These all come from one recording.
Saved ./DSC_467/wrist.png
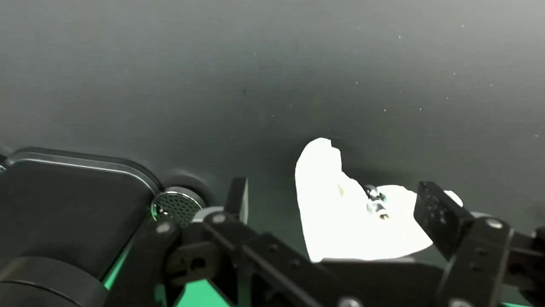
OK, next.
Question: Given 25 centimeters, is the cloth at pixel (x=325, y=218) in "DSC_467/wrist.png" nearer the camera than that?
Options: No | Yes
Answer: No

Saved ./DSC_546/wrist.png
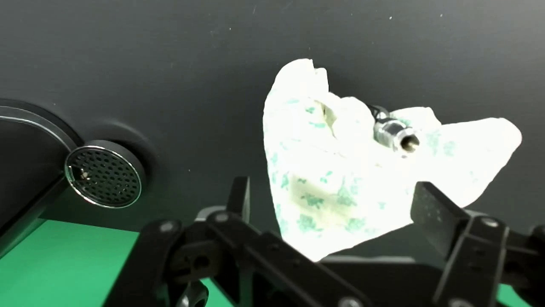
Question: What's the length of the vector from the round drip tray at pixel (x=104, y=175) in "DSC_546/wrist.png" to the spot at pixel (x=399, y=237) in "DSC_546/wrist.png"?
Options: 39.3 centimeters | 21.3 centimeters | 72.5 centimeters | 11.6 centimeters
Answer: 39.3 centimeters

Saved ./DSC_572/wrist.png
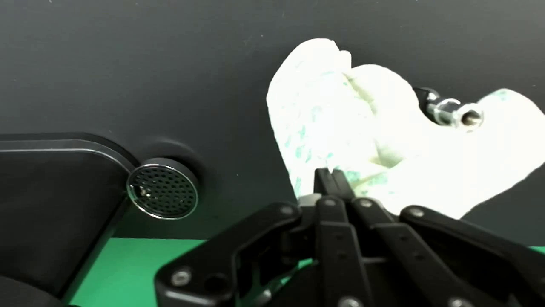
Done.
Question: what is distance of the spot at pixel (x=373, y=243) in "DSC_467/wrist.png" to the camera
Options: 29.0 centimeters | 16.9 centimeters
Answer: 29.0 centimeters

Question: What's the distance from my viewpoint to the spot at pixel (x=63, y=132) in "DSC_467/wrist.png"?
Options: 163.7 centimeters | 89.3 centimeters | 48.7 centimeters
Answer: 48.7 centimeters

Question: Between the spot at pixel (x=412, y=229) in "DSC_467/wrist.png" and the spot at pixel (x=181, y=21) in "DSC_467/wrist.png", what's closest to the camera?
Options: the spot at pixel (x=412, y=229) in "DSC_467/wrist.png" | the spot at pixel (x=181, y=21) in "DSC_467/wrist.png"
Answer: the spot at pixel (x=412, y=229) in "DSC_467/wrist.png"

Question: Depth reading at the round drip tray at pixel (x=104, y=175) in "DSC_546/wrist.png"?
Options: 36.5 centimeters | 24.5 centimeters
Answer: 36.5 centimeters

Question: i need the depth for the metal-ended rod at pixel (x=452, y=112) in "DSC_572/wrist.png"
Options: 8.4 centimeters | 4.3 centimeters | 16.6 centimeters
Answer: 16.6 centimeters

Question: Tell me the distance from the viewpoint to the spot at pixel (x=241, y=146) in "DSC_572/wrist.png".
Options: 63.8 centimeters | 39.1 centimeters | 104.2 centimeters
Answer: 39.1 centimeters

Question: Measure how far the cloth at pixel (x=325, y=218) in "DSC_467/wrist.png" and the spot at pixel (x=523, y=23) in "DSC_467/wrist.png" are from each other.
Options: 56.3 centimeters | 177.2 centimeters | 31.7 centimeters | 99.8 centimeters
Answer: 31.7 centimeters

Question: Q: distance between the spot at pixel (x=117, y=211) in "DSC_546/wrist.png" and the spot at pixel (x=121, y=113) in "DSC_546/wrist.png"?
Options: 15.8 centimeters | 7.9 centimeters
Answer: 15.8 centimeters

